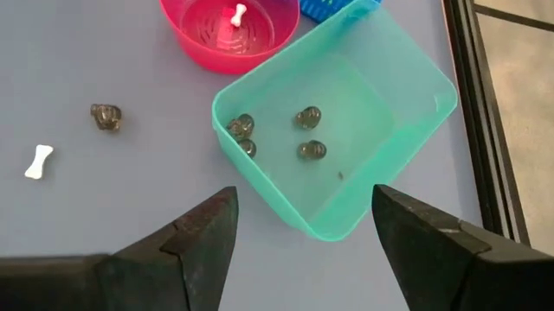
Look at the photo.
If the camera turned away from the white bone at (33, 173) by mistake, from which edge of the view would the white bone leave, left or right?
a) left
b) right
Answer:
a
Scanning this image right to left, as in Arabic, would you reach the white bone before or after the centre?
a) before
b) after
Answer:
b
